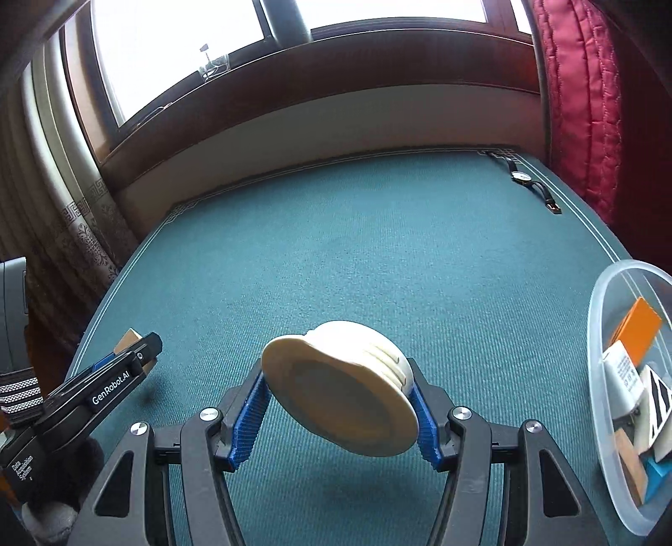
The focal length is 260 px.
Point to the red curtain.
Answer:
[580, 105]

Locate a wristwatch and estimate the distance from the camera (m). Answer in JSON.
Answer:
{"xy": [523, 179], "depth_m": 0.260}

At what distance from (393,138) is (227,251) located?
34.6 centimetres

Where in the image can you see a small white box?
(621, 378)

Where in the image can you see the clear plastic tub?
[598, 336]

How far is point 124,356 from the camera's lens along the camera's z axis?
0.359 ft

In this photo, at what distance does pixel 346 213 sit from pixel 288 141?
253 millimetres

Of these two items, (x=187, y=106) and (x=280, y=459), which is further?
(x=187, y=106)

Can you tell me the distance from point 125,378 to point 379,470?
0.150 m

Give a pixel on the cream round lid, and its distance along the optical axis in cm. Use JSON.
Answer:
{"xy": [342, 394], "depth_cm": 8.6}

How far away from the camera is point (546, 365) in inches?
4.95

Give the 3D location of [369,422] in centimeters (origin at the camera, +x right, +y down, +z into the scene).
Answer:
(1.2, 4.6, 8.6)

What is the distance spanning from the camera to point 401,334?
0.172m

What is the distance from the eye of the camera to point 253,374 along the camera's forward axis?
3.79 inches

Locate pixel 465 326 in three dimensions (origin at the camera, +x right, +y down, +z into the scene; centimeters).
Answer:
(8.8, 2.1, 16.3)

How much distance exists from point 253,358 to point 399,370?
13.5cm

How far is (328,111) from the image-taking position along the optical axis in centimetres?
37.4

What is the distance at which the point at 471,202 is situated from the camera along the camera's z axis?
10.07 inches

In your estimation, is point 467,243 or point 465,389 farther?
point 467,243

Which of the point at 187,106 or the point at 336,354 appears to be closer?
the point at 336,354

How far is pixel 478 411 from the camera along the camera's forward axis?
0.124 m

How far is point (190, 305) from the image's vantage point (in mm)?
248
